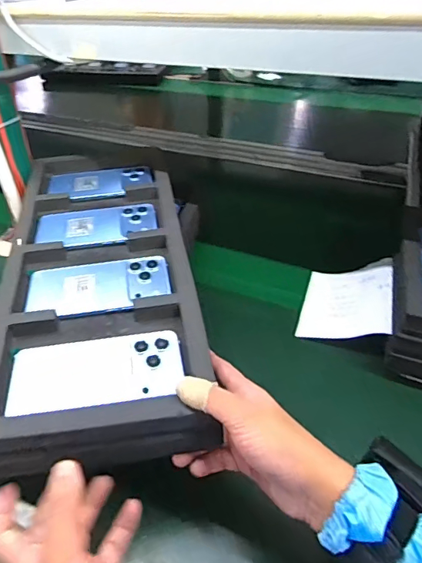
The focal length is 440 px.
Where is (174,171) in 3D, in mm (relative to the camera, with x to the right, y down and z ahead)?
(-95, -285, 1068)

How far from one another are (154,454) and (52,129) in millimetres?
1040

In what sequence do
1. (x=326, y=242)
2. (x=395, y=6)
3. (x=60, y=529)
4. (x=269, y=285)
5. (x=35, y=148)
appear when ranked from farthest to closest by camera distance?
(x=35, y=148) > (x=326, y=242) > (x=269, y=285) > (x=395, y=6) > (x=60, y=529)

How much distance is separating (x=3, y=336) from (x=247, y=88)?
42.92 inches

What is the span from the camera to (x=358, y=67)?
1.474ft

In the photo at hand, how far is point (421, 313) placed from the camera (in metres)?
0.517

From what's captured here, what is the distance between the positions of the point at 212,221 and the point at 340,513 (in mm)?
793

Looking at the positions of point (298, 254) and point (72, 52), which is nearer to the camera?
point (72, 52)

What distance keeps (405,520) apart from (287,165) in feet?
2.373

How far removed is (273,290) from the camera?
0.683 meters

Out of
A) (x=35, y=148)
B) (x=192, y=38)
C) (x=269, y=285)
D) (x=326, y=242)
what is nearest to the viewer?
(x=192, y=38)

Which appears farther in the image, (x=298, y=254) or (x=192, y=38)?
(x=298, y=254)

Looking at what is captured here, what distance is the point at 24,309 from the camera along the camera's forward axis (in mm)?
460

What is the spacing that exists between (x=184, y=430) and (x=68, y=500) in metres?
0.109

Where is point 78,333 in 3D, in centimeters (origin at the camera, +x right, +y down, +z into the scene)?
(-14.0, 5.0, 45.2)

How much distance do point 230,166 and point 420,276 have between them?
22.36 inches

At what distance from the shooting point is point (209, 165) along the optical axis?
1.032 metres

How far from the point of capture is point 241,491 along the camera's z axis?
482 mm

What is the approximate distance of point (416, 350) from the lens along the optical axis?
0.541 meters

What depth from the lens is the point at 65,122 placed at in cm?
116.7

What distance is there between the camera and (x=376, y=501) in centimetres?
34.4

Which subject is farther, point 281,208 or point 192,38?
point 281,208

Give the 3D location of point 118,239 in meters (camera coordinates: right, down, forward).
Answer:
(-0.120, -0.058, 0.545)
